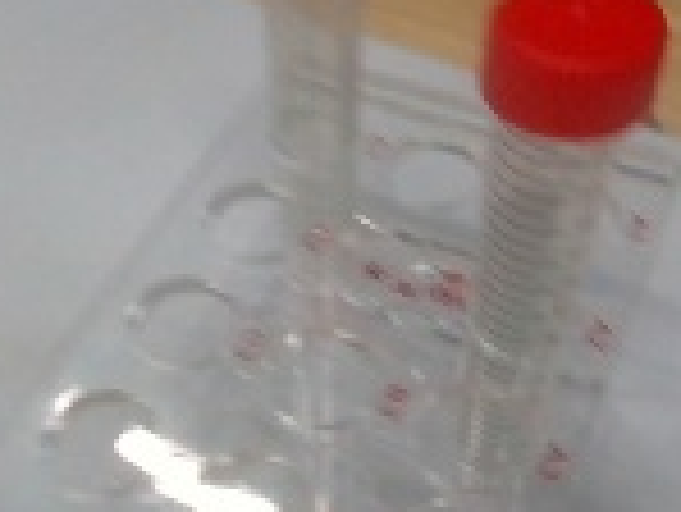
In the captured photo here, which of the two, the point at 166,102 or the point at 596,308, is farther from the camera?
the point at 166,102

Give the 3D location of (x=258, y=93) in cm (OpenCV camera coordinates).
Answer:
(-2.6, -5.0, 30.2)

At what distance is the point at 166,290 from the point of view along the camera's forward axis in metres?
0.166

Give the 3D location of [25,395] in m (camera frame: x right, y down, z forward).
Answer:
(-0.075, 0.033, 0.233)

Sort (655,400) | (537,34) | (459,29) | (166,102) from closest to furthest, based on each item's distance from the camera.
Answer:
(537,34), (655,400), (166,102), (459,29)

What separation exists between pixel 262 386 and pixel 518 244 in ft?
0.148

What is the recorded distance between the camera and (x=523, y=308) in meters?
0.153

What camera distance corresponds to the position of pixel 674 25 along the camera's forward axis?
353 millimetres

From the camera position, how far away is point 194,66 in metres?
0.311

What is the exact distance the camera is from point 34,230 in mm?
266

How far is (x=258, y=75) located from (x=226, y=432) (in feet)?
0.589

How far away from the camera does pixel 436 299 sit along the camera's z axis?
16.3 cm

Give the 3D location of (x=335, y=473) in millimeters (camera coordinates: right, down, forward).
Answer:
(-1, 31, 143)

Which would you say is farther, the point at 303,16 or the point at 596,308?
the point at 596,308

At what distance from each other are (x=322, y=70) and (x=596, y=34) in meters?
0.063

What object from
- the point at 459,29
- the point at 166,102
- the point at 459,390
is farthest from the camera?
the point at 459,29

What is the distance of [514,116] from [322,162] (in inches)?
2.66

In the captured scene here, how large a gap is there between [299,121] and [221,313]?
0.126 ft

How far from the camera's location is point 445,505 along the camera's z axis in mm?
139

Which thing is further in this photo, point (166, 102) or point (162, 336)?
point (166, 102)

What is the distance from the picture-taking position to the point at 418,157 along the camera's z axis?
28.4cm

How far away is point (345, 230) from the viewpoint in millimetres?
178

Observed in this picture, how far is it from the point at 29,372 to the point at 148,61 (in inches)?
4.67
